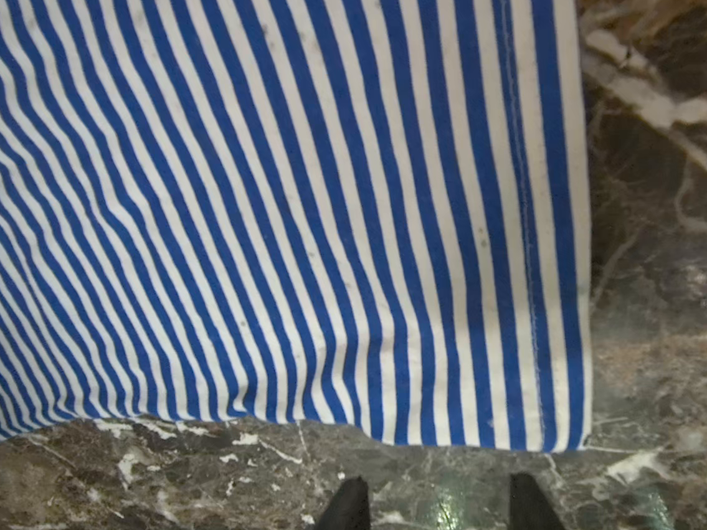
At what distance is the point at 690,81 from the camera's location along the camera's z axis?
83mm

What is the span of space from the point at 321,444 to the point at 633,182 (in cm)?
14.1

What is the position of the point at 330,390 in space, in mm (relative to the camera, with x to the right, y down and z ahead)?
(-7, 41, 154)

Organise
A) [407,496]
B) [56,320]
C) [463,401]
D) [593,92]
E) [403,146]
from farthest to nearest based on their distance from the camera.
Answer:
[56,320], [407,496], [463,401], [403,146], [593,92]

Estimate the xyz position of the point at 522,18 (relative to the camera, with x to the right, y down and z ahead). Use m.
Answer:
(0.040, -0.055, 0.093)

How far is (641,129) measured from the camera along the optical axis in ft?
0.298

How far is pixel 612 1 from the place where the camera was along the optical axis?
0.085 meters

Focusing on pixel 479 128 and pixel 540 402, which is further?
pixel 540 402

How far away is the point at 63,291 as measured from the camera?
0.615 feet

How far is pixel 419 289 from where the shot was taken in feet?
0.421

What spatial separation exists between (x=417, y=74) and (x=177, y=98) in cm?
7.4

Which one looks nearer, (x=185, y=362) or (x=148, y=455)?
(x=185, y=362)

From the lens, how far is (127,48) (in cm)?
13.6

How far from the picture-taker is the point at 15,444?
0.817ft

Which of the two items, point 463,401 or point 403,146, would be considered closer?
point 403,146

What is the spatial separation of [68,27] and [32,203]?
63 millimetres

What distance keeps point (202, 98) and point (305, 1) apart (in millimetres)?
42

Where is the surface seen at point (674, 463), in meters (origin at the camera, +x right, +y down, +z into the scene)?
(0.103, 0.060, 0.118)

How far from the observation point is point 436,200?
0.116m

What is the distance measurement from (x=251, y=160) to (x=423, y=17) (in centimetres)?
6.4

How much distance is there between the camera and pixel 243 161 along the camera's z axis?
0.136 m

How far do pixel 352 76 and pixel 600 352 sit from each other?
0.337 feet

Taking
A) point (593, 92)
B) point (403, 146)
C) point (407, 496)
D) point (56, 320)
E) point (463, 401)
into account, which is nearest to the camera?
point (593, 92)
